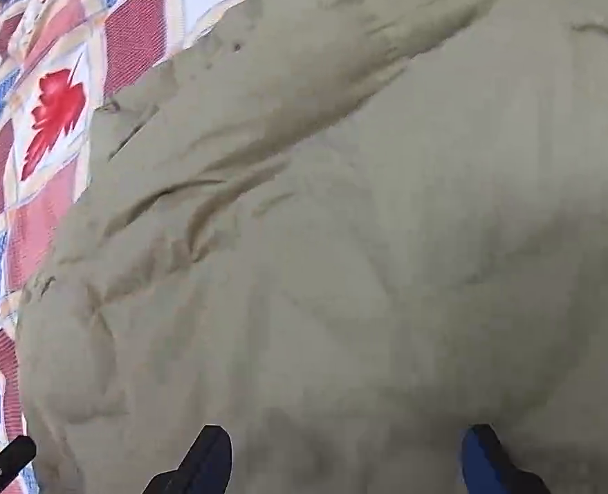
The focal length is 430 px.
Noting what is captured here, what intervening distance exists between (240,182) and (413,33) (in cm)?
10.3

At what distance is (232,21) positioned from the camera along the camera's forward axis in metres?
0.233

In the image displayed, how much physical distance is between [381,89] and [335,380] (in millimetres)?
121

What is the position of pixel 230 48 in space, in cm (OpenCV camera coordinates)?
(-4.5, -11.9, 23.2)

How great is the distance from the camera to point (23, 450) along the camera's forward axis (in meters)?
0.220

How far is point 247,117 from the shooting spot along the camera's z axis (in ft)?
0.609

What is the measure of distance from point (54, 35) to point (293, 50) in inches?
18.42

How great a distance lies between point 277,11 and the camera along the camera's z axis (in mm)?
214

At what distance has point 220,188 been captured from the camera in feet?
0.622

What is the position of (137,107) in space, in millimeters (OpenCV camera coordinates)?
(-116, -101, 271)

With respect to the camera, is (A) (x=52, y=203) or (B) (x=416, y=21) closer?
(B) (x=416, y=21)

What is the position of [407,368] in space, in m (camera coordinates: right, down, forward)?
(0.034, 0.040, 0.134)

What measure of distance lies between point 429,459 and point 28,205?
1.582ft

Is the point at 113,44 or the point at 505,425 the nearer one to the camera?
the point at 505,425

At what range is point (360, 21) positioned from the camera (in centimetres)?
18.0

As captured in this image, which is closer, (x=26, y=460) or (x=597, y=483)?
(x=597, y=483)

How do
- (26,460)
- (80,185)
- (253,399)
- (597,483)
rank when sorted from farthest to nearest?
(80,185) > (26,460) > (253,399) > (597,483)

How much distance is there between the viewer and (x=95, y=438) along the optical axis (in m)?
0.205

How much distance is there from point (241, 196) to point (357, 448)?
11.6 centimetres

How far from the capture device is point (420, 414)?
130 mm

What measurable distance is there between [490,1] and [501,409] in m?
0.174

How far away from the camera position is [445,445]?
0.126 metres

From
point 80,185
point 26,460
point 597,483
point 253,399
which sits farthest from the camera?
point 80,185
